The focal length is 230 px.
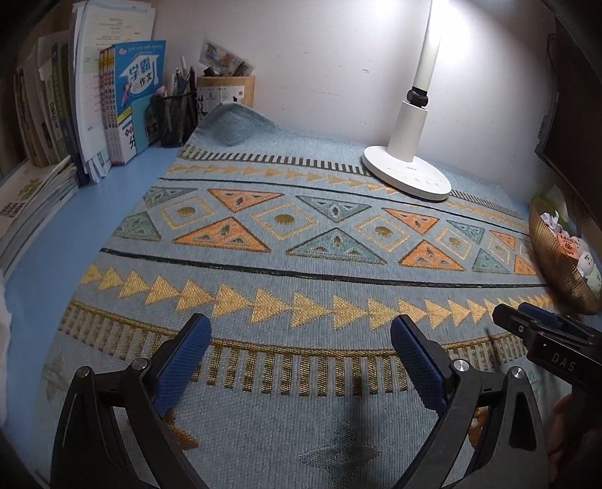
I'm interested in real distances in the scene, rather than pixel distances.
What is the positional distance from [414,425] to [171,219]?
0.831 feet

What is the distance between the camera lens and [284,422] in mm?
97

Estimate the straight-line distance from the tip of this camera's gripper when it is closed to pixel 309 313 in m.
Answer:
0.02

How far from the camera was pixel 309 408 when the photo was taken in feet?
0.34

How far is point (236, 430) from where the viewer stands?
90 mm

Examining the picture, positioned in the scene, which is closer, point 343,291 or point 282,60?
point 343,291

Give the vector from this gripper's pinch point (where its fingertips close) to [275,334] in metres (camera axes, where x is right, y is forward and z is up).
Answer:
(-0.013, 0.003, -0.016)

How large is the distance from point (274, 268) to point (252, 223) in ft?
0.18

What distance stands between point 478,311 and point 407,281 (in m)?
0.08

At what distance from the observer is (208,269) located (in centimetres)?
16.2

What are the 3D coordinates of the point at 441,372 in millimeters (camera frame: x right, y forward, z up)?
(50, 62, -43)

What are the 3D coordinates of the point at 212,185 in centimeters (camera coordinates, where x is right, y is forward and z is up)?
(-9.7, 24.2, 7.4)

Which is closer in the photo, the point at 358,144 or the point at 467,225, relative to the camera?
the point at 467,225

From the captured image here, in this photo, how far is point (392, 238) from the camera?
0.695ft

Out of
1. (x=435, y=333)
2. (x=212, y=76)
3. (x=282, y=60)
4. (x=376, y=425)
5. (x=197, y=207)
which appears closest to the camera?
(x=376, y=425)

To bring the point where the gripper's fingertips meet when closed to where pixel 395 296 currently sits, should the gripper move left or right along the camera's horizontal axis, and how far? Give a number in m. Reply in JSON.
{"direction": "right", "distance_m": 0.075}

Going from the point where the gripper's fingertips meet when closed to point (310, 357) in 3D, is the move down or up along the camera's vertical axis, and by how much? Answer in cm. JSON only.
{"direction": "down", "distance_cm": 2.8}

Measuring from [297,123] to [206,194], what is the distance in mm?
236

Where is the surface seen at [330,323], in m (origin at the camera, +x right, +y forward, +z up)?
(0.021, 0.144, -0.046)

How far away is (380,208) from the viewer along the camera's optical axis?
0.25 meters

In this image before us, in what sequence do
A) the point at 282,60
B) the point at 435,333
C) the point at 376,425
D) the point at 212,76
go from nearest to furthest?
the point at 376,425 < the point at 435,333 < the point at 212,76 < the point at 282,60

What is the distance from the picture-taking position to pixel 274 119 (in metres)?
0.36

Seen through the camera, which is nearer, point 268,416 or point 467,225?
point 268,416

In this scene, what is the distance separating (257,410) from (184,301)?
0.09m

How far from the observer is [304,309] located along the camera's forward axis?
149mm

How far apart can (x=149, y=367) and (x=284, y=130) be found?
392 mm

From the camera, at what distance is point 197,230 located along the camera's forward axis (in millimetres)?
189
